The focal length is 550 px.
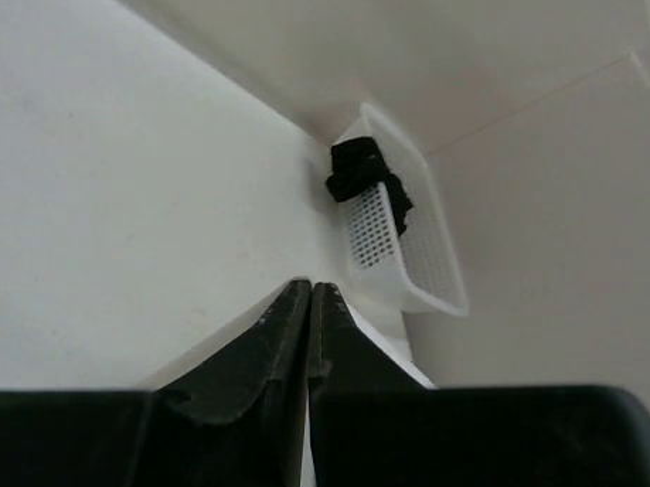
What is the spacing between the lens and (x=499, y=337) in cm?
91.8

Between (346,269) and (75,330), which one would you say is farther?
(346,269)

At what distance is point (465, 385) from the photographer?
92.7cm

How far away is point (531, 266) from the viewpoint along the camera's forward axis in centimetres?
91.6

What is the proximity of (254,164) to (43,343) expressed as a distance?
40.0cm

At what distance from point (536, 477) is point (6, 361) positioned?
0.439 meters

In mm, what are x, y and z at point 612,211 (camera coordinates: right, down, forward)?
(452, -50, 860)

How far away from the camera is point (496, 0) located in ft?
2.491

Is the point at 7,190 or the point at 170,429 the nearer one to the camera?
the point at 170,429

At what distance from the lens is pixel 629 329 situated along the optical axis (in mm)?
804

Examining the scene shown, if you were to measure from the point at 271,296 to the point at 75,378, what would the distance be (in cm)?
27.9

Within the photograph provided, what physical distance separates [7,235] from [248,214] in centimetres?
31.5

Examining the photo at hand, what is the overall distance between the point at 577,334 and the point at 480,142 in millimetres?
391

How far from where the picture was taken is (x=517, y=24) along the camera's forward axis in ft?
2.639

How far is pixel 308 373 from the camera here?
87 millimetres

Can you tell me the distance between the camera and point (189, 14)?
0.712 meters

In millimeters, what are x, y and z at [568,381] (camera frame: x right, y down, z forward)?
(371, 210, 837)

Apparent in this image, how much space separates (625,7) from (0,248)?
0.853 metres

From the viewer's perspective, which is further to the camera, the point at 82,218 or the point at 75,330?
the point at 82,218

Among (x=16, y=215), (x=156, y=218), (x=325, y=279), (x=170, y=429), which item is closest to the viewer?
(x=170, y=429)

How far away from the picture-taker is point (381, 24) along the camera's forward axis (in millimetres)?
777

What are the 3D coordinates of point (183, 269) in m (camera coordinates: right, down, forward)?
(-0.146, 0.027, 0.572)

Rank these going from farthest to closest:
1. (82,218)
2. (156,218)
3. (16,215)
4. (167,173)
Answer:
(167,173), (156,218), (82,218), (16,215)
